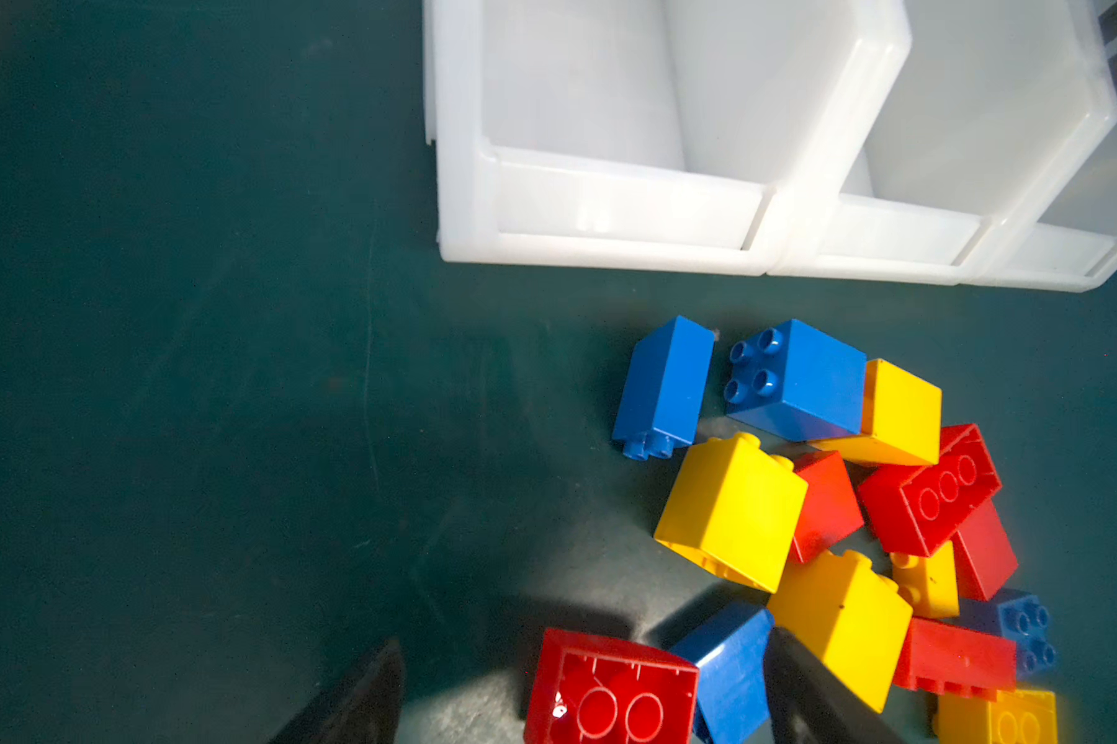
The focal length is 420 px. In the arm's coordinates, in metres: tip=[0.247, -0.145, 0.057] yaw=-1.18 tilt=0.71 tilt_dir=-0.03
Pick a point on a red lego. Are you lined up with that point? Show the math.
Red lego: at (614, 690)
Where the gripper would land if lowered vertically: (529, 580)
Offset right in the picture ≈ 0.022 m
Offset up in the picture ≈ -0.028 m
Picture right, in the arm's axes = (cos(yaw), sin(yaw)) = (cos(-1.18), sin(-1.18)) = (0.381, -0.925)
Picture up, in the arm's axes = (-sin(yaw), cos(yaw)) = (0.925, 0.381)
Move = offset right × picture right + offset up × picture up = 0.022 × (0.381, -0.925) + (-0.028) × (0.925, 0.381) = (-0.018, -0.031) m
Goal = tip + move = (0.247, -0.145) + (-0.018, -0.031) = (0.229, -0.176) m
Length of the move = √((-0.018)² + (-0.031)²) = 0.036 m
Lined up (within 0.02 m)? 0.036 ≥ 0.02, so no
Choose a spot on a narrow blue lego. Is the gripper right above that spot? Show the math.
Narrow blue lego: at (672, 354)
Where the gripper would land if lowered vertically: (529, 580)
Offset right in the picture ≈ 0.039 m
Offset up in the picture ≈ 0.068 m
Picture right, in the arm's axes = (cos(yaw), sin(yaw)) = (cos(-1.18), sin(-1.18)) = (0.381, -0.925)
Picture up, in the arm's axes = (-sin(yaw), cos(yaw)) = (0.925, 0.381)
Move = offset right × picture right + offset up × picture up = 0.039 × (0.381, -0.925) + 0.068 × (0.925, 0.381) = (0.078, -0.010) m
Goal = tip + move = (0.247, -0.145) + (0.078, -0.010) = (0.325, -0.155) m
Length of the move = √(0.078² + (-0.010)²) = 0.079 m
Lined up (within 0.02 m)? 0.079 ≥ 0.02, so no
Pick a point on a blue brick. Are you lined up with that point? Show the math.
Blue brick: at (796, 385)
Where the gripper would land if lowered vertically: (529, 580)
Offset right in the picture ≈ 0.091 m
Offset up in the picture ≈ 0.062 m
Picture right, in the arm's axes = (cos(yaw), sin(yaw)) = (cos(-1.18), sin(-1.18)) = (0.381, -0.925)
Picture up, in the arm's axes = (-sin(yaw), cos(yaw)) = (0.925, 0.381)
Move = offset right × picture right + offset up × picture up = 0.091 × (0.381, -0.925) + 0.062 × (0.925, 0.381) = (0.092, -0.061) m
Goal = tip + move = (0.247, -0.145) + (0.092, -0.061) = (0.339, -0.206) m
Length of the move = √(0.092² + (-0.061)²) = 0.110 m
Lined up (within 0.02 m)? 0.110 ≥ 0.02, so no
